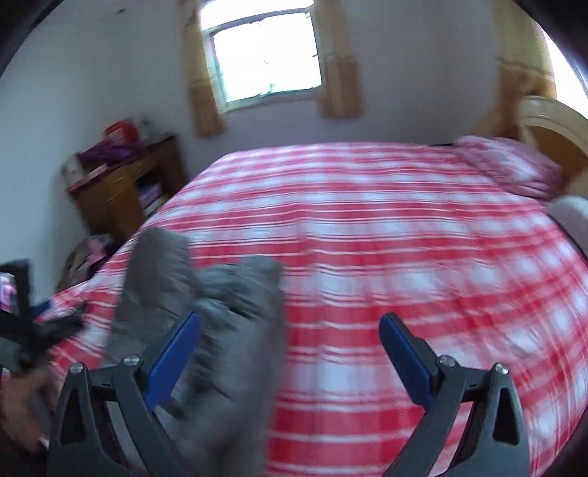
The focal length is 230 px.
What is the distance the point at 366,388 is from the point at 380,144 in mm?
1293

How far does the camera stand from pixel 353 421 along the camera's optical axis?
19.3 centimetres

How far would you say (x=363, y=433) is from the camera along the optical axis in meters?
0.18

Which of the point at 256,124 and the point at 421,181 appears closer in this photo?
the point at 421,181

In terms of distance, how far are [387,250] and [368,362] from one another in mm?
241

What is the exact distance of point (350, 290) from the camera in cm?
35.6

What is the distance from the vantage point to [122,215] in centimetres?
141.3

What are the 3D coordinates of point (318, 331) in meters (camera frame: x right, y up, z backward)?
(0.045, -0.115, -0.303)

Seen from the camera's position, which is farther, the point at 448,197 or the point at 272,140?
the point at 272,140

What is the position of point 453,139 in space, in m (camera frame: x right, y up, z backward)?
(1.657, 1.103, -1.570)

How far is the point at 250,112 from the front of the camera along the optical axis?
1.83m

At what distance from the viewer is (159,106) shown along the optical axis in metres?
1.78

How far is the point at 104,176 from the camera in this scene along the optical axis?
1.18m

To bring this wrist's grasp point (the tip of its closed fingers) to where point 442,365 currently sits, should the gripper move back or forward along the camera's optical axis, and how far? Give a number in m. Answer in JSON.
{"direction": "back", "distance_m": 0.066}

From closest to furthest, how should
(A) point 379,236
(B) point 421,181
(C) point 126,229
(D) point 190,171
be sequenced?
(A) point 379,236 < (B) point 421,181 < (C) point 126,229 < (D) point 190,171

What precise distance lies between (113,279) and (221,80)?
216.0 centimetres

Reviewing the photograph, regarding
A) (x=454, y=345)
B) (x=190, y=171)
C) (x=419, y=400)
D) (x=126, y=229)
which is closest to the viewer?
(x=419, y=400)

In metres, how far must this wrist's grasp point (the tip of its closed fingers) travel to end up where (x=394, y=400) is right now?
0.20

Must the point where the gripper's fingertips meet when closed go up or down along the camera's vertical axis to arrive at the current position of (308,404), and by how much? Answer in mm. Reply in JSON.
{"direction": "down", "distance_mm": 146}

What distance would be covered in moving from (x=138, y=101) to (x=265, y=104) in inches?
59.81

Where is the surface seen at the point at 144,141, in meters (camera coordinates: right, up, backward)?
(-1.387, 1.064, -1.689)

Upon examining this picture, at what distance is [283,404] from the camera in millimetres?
223

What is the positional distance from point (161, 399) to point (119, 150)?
2016 mm

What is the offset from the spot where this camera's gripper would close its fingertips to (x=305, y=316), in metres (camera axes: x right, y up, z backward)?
(0.027, -0.062, -0.199)

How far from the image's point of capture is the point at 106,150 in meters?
1.25

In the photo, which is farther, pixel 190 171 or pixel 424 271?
pixel 190 171

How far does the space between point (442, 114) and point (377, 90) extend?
68.3 centimetres
